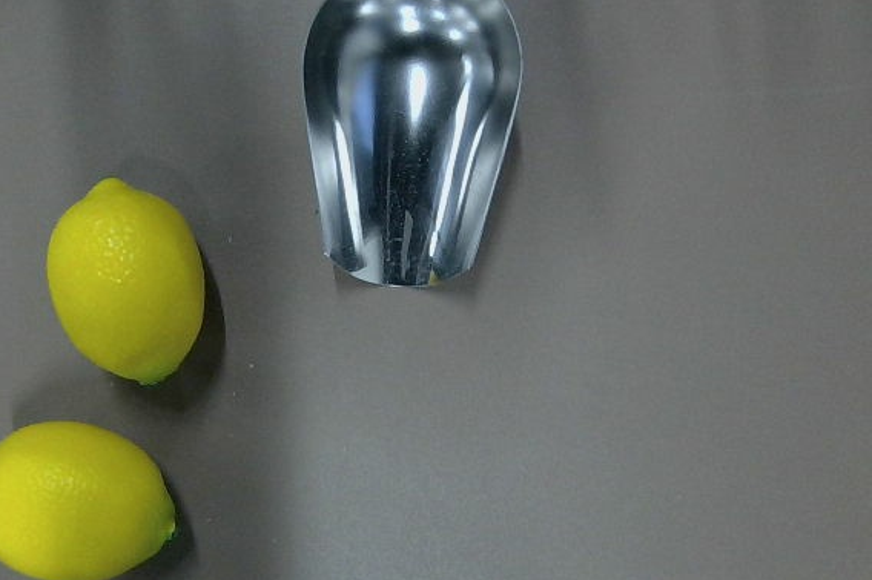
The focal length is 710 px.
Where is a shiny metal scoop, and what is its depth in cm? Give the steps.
Position in the image: (413, 48)
Opposite edges: (306, 92), (518, 92)
Size in pixels = 518 - 306 = 212 px
Real size ≈ 9.6 cm
Depth = focal length * real size / size in pixels = 710 * 9.6 / 212 = 32.2 cm
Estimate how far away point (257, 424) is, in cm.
36.0
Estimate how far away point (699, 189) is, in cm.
35.2
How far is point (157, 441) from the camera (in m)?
0.36
